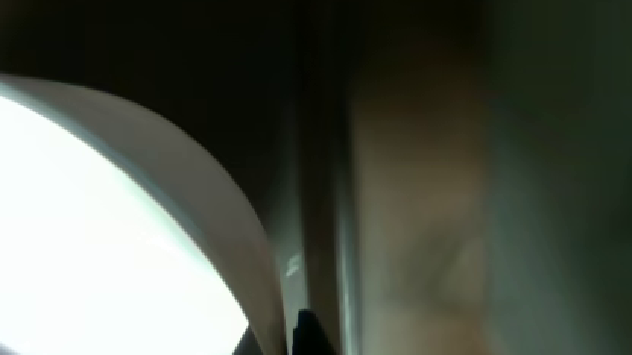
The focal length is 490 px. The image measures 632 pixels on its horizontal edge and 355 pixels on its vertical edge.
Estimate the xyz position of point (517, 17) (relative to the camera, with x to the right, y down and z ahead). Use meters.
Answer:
(0.058, -0.047, 0.148)

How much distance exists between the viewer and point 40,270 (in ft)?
0.373

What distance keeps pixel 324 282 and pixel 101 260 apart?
3.04 inches

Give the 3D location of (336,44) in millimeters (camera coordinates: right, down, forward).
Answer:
(6, -40, 149)

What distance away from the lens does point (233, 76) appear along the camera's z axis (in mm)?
149

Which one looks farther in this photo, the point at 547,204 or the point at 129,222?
the point at 547,204

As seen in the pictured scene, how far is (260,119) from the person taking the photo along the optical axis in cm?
15.3

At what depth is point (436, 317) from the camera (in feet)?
0.567

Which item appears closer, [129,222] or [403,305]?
[129,222]

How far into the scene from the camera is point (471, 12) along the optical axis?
148mm

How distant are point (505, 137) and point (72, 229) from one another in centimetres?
12.6

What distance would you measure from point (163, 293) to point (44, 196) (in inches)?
1.42

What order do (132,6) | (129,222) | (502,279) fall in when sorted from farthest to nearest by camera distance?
1. (502,279)
2. (132,6)
3. (129,222)

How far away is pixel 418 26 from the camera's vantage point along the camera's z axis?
0.487 feet

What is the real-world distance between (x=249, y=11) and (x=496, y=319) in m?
0.130

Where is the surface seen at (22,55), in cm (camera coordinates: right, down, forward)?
(-9.2, -3.8, 14.6)

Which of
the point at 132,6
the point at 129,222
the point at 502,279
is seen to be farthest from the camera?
the point at 502,279

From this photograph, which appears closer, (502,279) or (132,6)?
(132,6)

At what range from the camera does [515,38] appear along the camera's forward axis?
5.90 inches

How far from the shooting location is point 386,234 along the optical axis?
0.164 m

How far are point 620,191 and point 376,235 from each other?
0.077m

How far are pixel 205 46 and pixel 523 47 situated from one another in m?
0.095

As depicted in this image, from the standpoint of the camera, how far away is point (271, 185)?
0.518 ft
